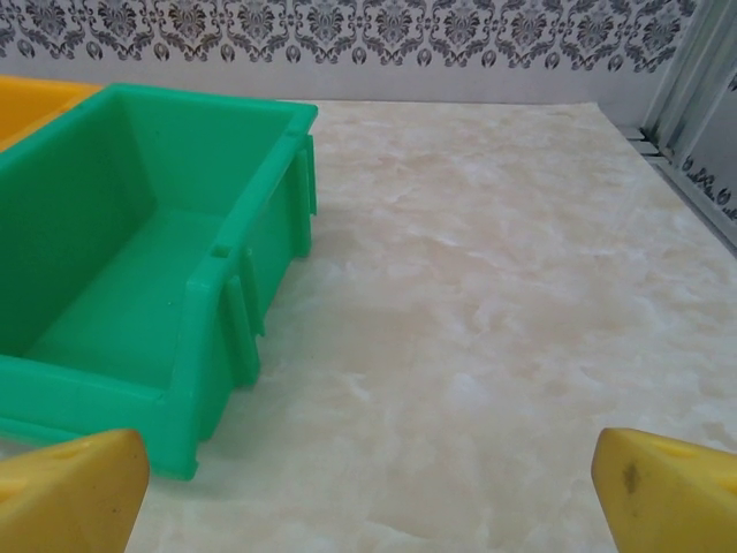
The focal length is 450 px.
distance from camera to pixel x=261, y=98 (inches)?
around 17.1 in
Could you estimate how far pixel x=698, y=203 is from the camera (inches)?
around 15.5 in
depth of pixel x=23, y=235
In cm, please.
around 19.9 cm
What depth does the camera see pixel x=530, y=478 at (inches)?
around 7.0 in
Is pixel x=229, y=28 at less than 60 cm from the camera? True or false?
true
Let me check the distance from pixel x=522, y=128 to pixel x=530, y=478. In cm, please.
around 32.1 cm
